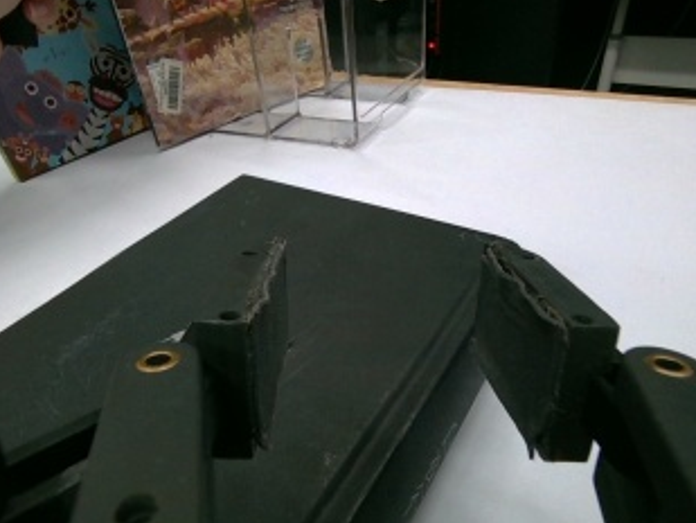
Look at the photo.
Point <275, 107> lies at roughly 15.9 inches from the camera.
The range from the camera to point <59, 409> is 5.7 inches.
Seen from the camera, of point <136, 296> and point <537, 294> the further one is point <136, 296>.
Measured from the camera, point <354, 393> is 5.4 inches away.
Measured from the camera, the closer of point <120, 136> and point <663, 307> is point <663, 307>.
